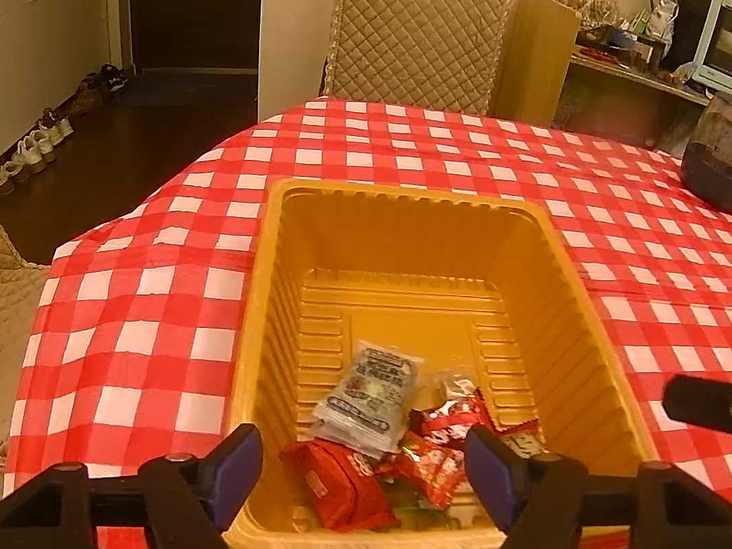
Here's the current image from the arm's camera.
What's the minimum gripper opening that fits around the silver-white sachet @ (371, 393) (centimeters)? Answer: Maybe 4.2cm.
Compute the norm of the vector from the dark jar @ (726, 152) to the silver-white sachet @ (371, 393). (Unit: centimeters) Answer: It comes to 65.3cm.
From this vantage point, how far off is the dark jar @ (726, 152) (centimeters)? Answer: Roughly 56.7cm.
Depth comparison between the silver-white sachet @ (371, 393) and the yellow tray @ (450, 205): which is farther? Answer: The yellow tray, I'd say.
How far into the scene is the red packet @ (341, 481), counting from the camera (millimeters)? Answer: I'd say 242mm.
